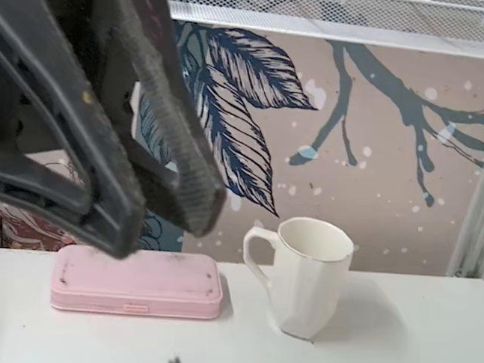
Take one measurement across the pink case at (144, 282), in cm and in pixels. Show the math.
Actual size ≈ 20.1 cm
Edges: (52, 276), (221, 288)
Size in pixels = √((221 - 52)² + (288 - 276)²) = 169 px
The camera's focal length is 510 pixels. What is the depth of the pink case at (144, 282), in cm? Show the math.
Distance = focal length · actual size / size in pixels = 510 · 20.1 / 169 = 60.7 cm
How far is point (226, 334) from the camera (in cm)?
57.6
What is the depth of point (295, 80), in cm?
69.6
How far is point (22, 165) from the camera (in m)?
0.14
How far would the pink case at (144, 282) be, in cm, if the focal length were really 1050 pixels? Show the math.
Distance = focal length · actual size / size in pixels = 1050 · 20.1 / 169 = 124.9 cm
